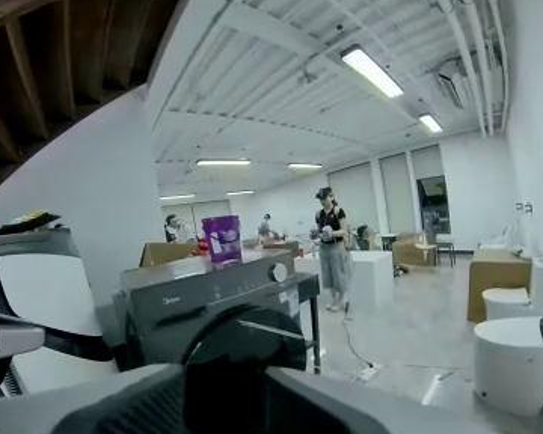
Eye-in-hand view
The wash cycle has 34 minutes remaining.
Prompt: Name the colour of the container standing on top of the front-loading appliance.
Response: The container is purple.

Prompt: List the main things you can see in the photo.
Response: There is a washing machine with a container on top, people in the background, cardboard boxes, white toilets, chairs and ceiling lights.

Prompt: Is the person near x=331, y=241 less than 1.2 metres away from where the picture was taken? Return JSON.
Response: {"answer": false}

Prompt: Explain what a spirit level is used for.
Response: A spirit level is used to check whether a surface is perfectly horizontal or vertical.

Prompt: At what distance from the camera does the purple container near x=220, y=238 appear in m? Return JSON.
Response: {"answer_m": 0.9}

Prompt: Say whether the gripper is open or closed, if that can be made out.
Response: I can't tell for sure whether the gripper is open or closed, because its fingertips aren't clear in this view.

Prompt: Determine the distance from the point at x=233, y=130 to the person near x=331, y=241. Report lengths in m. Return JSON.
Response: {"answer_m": 2.3}

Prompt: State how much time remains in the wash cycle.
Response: There are 34 minutes remaining in the wash cycle.

